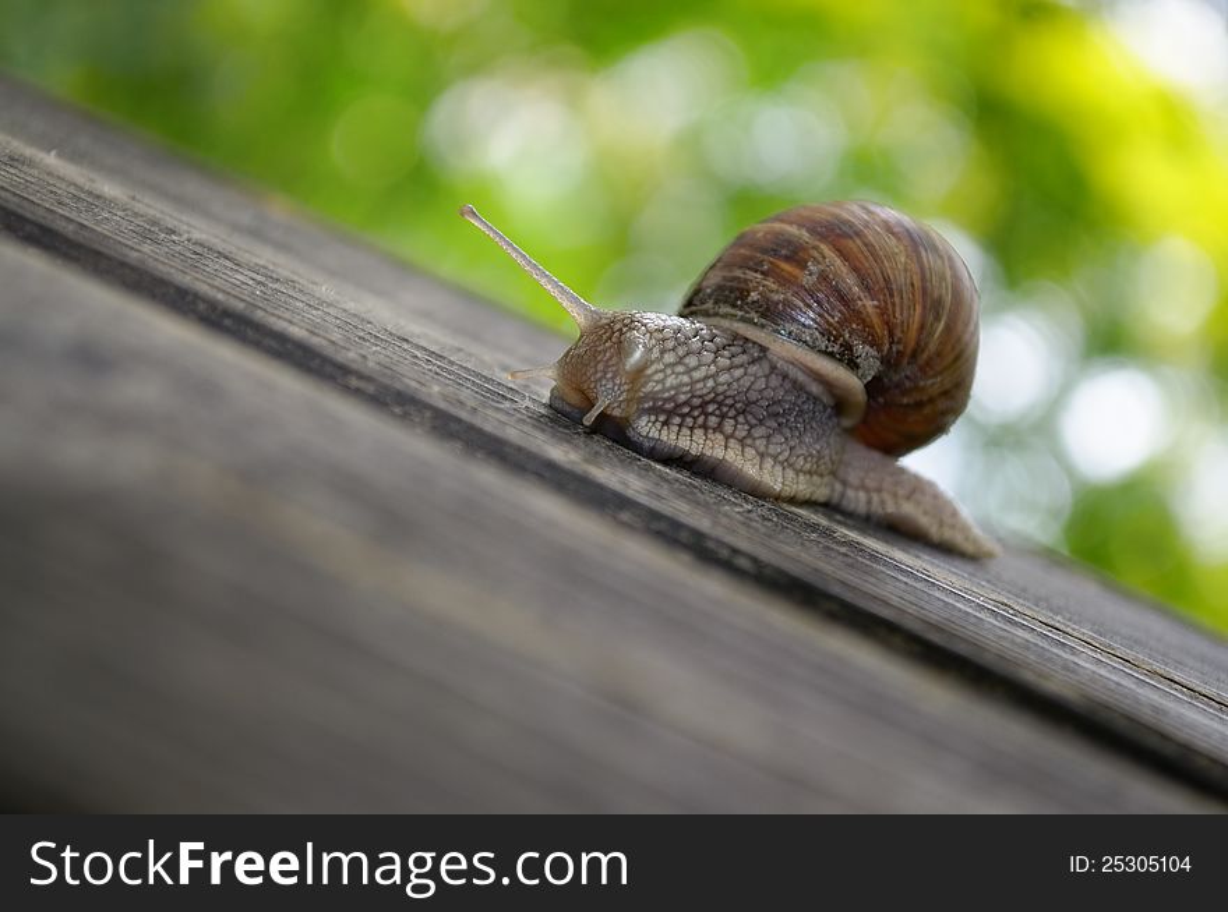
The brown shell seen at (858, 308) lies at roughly 20.7 centimetres from the camera.
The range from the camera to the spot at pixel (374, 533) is 12.0 centimetres.
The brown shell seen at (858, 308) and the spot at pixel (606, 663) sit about 9.9 centimetres from each other.
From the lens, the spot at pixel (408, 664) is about 11.5 centimetres away.
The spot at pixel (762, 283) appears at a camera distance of 20.5 centimetres.
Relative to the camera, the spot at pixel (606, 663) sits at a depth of 11.9 centimetres.
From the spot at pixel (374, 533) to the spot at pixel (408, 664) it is 1.0 centimetres.
